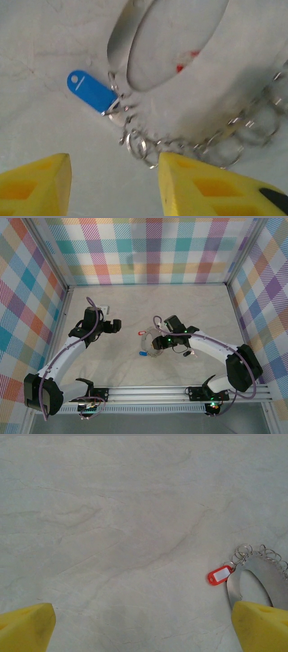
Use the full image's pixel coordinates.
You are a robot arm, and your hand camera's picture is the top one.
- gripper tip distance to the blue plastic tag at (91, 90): 11.0 centimetres.
